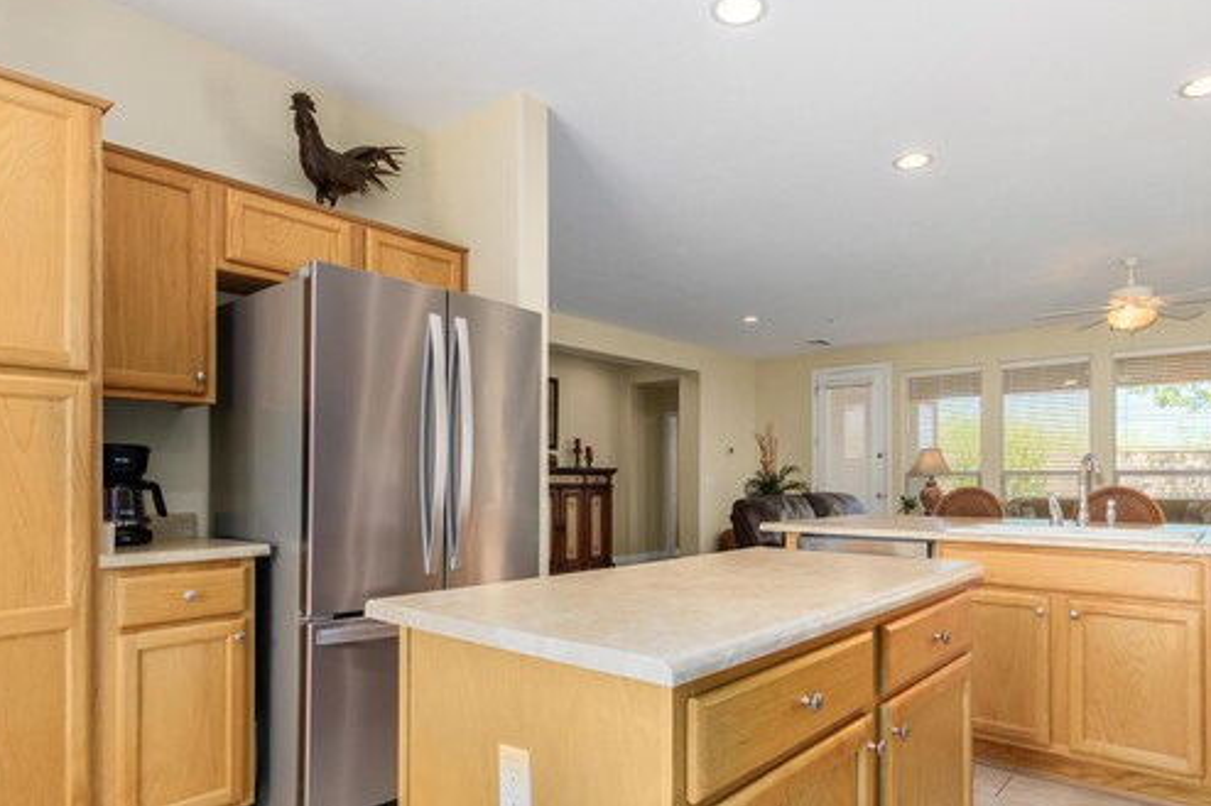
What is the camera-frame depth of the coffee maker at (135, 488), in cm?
216.2
